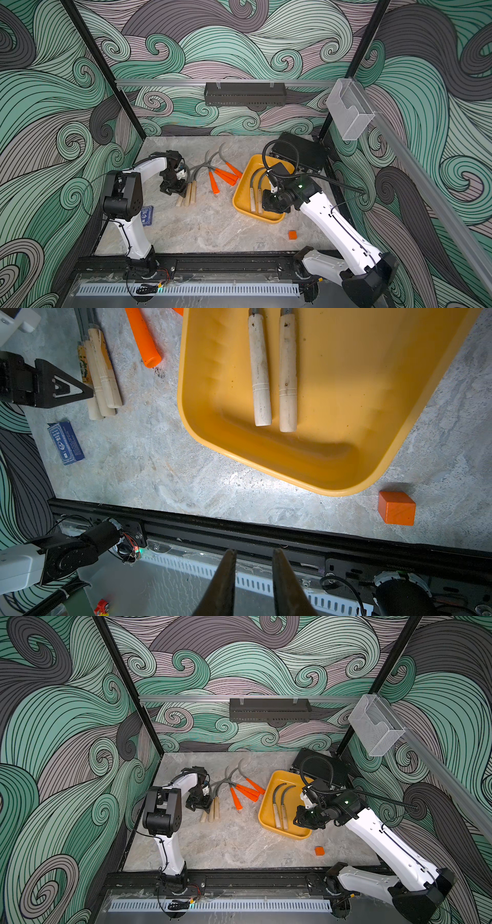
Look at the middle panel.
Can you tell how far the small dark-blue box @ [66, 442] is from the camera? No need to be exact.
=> roughly 41 cm
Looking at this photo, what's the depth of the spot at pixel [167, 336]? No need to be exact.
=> roughly 28 cm
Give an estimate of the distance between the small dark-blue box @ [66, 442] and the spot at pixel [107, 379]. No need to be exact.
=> roughly 22 cm
